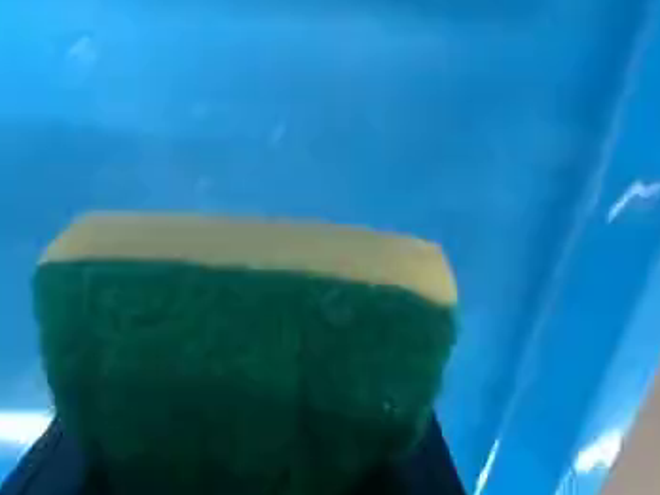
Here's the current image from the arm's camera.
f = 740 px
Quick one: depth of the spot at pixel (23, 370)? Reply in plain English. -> The spot at pixel (23, 370) sits about 24.5 cm away.
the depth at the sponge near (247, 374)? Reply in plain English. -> I'd say 11.0 cm.
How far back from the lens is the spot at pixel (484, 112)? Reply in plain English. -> Around 20.3 cm.
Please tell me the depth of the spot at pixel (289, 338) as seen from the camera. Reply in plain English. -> It's roughly 10.7 cm from the lens.
